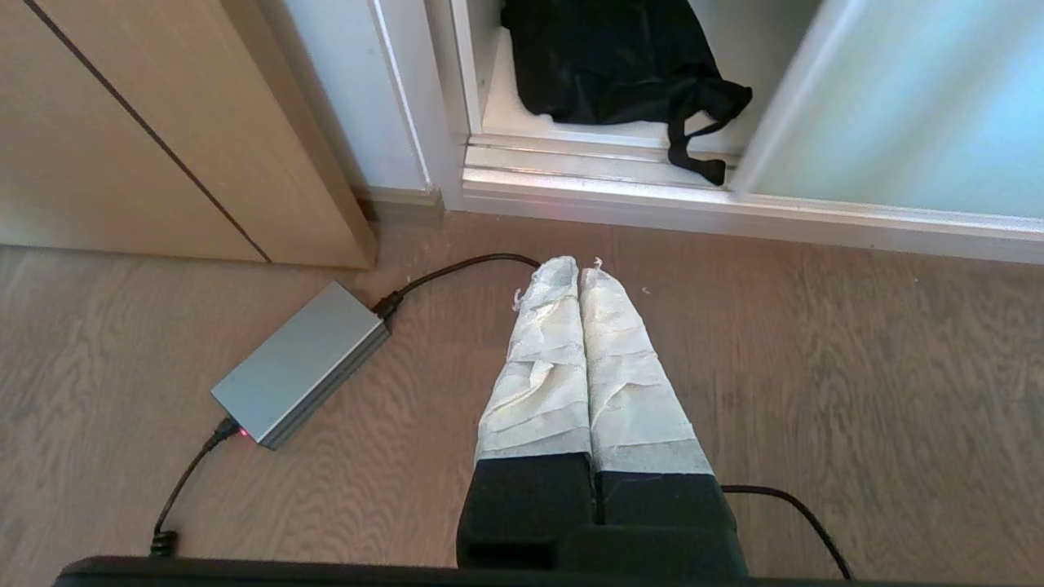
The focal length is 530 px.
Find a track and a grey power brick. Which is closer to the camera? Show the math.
Track: pixel (571, 160), depth ≈ 82.2 cm
Grey power brick: pixel (298, 362), depth ≈ 70.4 cm
Comparison: 70.4 < 82.2
Closer to the camera: grey power brick
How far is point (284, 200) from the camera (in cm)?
63.7
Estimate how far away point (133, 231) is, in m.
0.738
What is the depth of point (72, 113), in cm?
51.8
